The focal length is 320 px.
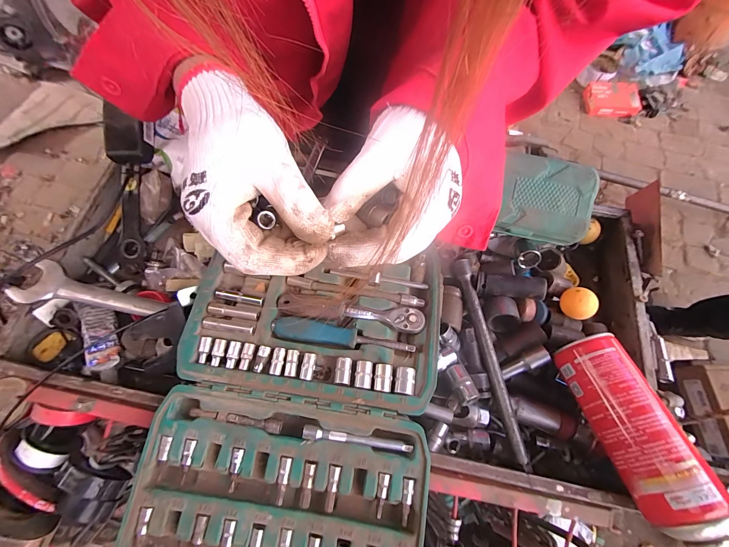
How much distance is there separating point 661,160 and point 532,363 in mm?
1675

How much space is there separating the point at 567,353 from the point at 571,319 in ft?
0.25

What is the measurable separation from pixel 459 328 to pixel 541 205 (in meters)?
0.18

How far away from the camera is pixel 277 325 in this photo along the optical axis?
1.072 ft

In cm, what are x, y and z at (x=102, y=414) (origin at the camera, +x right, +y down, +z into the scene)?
(-26.3, 14.1, 32.1)

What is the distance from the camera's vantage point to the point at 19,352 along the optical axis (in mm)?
352

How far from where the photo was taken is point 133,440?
0.35 m

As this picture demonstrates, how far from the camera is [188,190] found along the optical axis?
0.19 meters

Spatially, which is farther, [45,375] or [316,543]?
[45,375]

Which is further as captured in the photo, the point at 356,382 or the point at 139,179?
the point at 139,179

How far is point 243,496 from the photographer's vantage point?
0.28m

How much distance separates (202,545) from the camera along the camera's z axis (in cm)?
26.9

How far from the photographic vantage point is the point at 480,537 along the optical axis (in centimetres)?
39.7

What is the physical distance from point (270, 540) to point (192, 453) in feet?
0.33

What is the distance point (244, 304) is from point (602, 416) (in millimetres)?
373

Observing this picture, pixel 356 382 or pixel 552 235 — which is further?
pixel 552 235

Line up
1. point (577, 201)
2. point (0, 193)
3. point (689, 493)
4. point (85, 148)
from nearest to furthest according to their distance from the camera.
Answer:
point (689, 493) → point (577, 201) → point (0, 193) → point (85, 148)

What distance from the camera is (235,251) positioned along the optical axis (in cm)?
18.8

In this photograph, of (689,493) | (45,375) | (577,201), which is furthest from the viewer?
(577,201)

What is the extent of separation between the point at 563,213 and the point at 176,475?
49.2cm

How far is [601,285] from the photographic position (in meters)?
0.46

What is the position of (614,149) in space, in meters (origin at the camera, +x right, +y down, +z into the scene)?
(1.126, -0.558, 1.447)

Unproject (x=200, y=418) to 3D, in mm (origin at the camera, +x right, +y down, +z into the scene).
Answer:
(-149, 132, 291)
